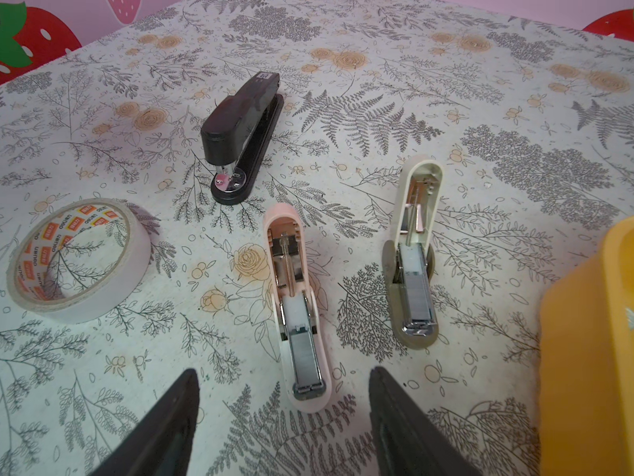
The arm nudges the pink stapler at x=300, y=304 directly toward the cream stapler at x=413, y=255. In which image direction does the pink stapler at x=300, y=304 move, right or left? right
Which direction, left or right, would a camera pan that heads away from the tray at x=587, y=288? left
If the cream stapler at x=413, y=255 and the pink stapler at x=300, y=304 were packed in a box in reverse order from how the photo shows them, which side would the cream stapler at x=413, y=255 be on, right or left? left
